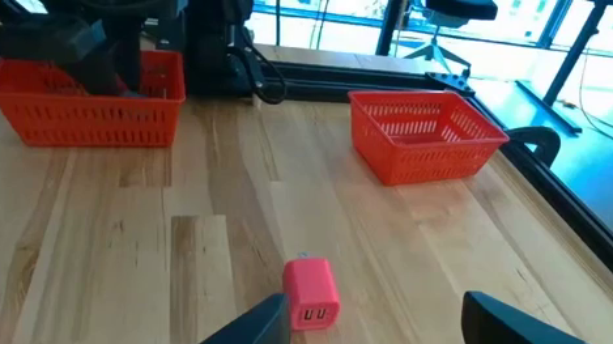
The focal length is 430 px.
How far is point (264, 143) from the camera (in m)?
0.464
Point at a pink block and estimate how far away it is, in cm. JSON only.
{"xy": [311, 294], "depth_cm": 28.3}
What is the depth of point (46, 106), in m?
0.357
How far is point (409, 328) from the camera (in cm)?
32.1
